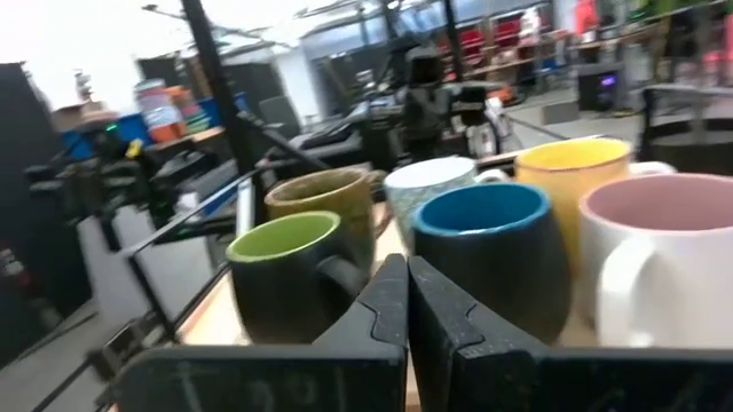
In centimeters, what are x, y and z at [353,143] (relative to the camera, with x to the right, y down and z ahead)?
(-7.5, -22.6, 129.1)

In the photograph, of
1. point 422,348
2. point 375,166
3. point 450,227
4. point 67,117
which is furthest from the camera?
point 67,117

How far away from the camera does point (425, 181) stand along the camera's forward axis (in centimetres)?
34.0

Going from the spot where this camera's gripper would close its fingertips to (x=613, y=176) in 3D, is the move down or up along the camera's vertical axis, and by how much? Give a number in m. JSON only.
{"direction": "up", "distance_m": 0.044}

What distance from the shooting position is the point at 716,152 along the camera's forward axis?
0.420 meters

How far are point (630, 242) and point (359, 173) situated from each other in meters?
0.256

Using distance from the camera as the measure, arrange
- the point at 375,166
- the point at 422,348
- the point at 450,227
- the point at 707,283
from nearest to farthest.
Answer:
1. the point at 422,348
2. the point at 707,283
3. the point at 450,227
4. the point at 375,166

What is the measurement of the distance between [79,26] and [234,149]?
134.74 inches

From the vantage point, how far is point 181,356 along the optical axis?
0.035 m

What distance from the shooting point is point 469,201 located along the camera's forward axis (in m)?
0.294

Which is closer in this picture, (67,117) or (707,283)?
(707,283)

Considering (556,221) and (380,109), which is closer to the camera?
(556,221)

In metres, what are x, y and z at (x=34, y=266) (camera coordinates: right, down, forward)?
(-2.603, 0.438, 2.815)

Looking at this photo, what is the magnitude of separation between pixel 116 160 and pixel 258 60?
14.866 ft

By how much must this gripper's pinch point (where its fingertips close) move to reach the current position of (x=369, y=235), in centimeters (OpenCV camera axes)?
(-1.6, 0.8, 26.9)

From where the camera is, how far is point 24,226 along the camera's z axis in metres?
2.770

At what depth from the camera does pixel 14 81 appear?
9.281 ft

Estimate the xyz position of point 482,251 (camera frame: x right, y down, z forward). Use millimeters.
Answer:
(62, 25, 216)

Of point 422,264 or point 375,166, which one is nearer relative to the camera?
point 422,264

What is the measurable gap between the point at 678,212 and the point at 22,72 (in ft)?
13.356

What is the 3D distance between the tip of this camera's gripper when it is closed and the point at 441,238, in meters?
0.123

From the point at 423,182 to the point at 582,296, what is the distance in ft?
0.522

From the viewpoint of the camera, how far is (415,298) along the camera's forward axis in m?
0.084

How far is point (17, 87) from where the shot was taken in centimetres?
284.6

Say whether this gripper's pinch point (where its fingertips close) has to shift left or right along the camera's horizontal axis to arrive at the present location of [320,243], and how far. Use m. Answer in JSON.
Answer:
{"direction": "left", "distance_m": 0.050}

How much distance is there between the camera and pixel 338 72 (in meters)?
4.942

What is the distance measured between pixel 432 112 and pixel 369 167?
0.748m
